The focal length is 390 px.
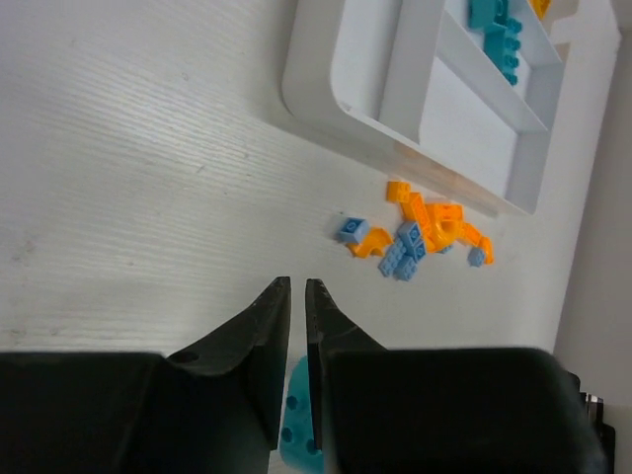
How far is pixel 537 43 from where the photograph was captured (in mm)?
411

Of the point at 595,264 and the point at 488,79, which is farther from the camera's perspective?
the point at 595,264

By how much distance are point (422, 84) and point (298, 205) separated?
118 mm

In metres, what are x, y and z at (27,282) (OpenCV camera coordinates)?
(-0.119, 0.017, 0.157)

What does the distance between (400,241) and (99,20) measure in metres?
0.25

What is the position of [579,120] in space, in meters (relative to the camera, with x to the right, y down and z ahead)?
(0.424, -0.198, 0.621)

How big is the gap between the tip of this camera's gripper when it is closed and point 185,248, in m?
0.08

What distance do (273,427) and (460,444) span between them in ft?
0.29

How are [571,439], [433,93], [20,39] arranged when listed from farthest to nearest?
[433,93] > [20,39] > [571,439]

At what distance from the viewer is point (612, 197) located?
717 mm

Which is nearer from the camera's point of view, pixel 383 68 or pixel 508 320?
pixel 383 68

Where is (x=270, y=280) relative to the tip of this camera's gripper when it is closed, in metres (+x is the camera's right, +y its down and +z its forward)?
(-0.024, 0.008, 0.093)

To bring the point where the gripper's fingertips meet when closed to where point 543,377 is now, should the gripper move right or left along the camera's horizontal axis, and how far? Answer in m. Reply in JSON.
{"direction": "right", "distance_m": 0.025}

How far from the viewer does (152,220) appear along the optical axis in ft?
0.62

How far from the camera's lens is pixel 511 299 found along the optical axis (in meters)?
0.53

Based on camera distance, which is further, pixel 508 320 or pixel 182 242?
pixel 508 320

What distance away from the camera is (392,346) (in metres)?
0.34

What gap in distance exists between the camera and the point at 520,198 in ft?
1.48

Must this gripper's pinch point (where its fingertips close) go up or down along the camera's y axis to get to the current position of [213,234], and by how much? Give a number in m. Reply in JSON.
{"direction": "up", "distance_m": 0.021}

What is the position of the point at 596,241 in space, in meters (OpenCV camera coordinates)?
(0.527, -0.002, 0.723)

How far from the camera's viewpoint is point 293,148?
0.24 m

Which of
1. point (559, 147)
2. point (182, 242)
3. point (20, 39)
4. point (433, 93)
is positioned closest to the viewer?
point (20, 39)

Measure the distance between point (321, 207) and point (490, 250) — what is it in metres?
0.27

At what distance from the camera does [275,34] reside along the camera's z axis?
0.22 metres

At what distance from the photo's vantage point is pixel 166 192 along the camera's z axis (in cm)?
19.0

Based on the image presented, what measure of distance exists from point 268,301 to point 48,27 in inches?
5.56

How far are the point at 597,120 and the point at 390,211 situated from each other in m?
0.62
